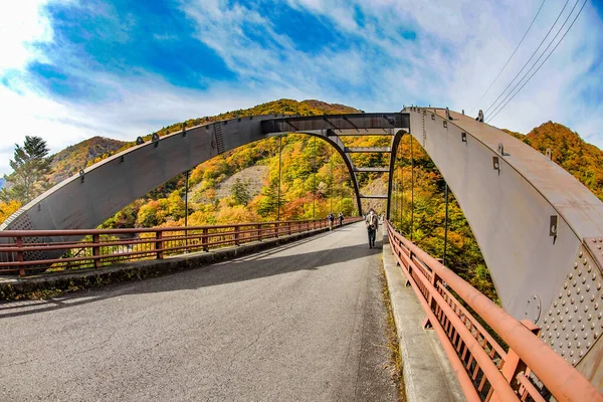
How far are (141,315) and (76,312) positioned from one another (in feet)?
3.52

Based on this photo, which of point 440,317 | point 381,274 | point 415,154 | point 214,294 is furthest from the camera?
point 415,154

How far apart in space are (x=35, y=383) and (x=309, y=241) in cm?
1658

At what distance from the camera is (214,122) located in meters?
12.4

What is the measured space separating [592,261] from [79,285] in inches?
312

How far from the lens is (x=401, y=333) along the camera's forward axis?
12.6 ft

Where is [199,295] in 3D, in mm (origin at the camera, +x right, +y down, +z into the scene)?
(-1895, 1764, 6184)

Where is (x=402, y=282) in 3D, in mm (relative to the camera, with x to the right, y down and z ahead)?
(2110, 1711, 6953)

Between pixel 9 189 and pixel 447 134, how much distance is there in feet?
326

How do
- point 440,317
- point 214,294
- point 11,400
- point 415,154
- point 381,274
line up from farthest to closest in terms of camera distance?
point 415,154 → point 381,274 → point 214,294 → point 440,317 → point 11,400

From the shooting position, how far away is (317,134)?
2364cm

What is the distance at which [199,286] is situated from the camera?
6.96m

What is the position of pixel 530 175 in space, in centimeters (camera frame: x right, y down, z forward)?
(268, -30, 391)

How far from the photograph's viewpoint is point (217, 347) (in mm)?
3812

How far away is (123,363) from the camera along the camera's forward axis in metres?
3.39

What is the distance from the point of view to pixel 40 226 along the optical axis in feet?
23.1

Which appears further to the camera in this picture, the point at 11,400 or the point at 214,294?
the point at 214,294

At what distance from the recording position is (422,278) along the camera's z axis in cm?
443

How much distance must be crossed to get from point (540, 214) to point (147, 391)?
14.0 feet

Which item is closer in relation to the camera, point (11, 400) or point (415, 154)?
point (11, 400)

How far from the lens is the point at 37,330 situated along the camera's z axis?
4301 millimetres

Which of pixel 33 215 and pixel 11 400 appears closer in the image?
pixel 11 400

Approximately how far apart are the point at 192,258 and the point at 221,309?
461cm
